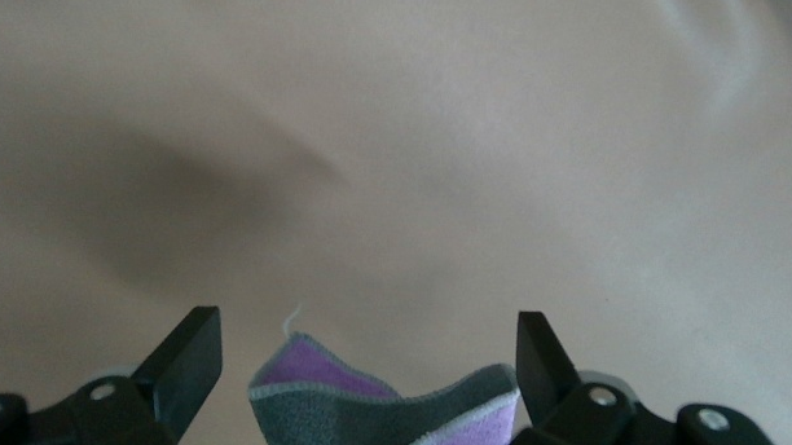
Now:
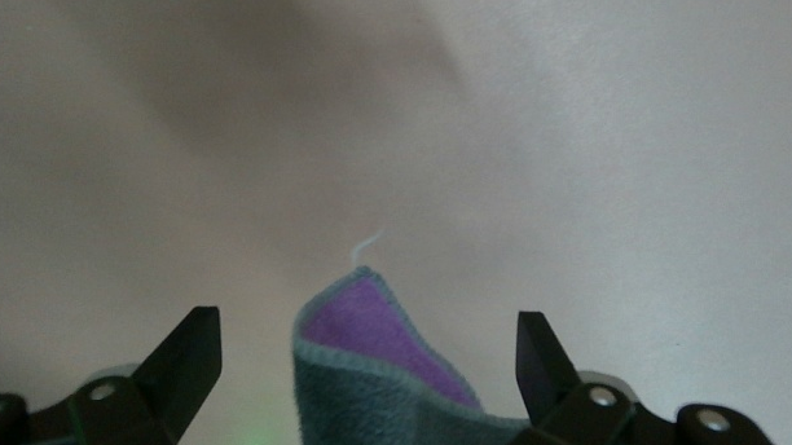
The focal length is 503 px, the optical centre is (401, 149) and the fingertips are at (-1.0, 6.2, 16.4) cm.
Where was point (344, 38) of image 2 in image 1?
[241, 176]
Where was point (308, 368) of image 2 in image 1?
[257, 402]
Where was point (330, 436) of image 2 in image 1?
[280, 437]
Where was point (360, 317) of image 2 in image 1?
[300, 367]
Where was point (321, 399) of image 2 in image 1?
[269, 417]
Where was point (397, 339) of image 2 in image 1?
[330, 372]
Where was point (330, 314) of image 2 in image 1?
[277, 372]
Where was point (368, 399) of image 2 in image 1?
[296, 405]
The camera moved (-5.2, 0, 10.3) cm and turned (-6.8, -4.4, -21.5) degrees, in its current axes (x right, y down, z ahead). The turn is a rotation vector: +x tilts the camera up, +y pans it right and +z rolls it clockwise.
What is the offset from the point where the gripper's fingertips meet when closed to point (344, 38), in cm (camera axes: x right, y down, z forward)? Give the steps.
In image 1: (241, 176)
Lens distortion: small
Corrected for the turn = (241, 176) rotated by (6.8, 4.4, 21.5) degrees = (293, 65)
Parallax in x = 293 - 344 = -51 px
Pixels from centre = 293 - 401 = -108 px
Depth = (focal length * move right - pixels from centre * move ahead) / parallax = (503 * (-5.2) - (-108) * 10.3) / (-51) = (-2615.6 - (-1112.4)) / (-51) = -1503.2 / (-51) = 29.5 cm
Right of the camera = (x - centre x) * depth / focal length = (344 - 401) * 29.5 / 503 = -3.3 cm
Down from the camera = (y - centre y) * depth / focal length = (38 - 149) * 29.5 / 503 = -6.5 cm
From the fingertips = (right, down, depth) - fingertips = (-3.3, -6.5, 29.5) - (-1.0, 6.2, 16.4) = (-2.3, -12.7, 13.1) cm
Between the fingers? no
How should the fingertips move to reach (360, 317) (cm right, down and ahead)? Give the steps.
In image 1: (300, 367)
Lens distortion: small
Corrected for the turn = (300, 367) rotated by (6.8, 4.4, 21.5) degrees = (284, 256)
Parallax in x = 284 - 360 = -76 px
Pixels from centre = 284 - 401 = -117 px
Depth = (focal length * move right - pixels from centre * move ahead) / parallax = (503 * (-5.2) - (-117) * 10.3) / (-76) = (-2615.6 - (-1205.1)) / (-76) = -1410.5 / (-76) = 18.6 cm
Right of the camera = (x - centre x) * depth / focal length = (360 - 401) * 18.6 / 503 = -1.5 cm
Down from the camera = (y - centre y) * depth / focal length = (317 - 149) * 18.6 / 503 = 6.2 cm
From the fingertips = (right, down, depth) - fingertips = (-1.5, 6.2, 18.6) - (-1.0, 6.2, 16.4) = (-0.5, 0.0, 2.2) cm
Between the fingers? no
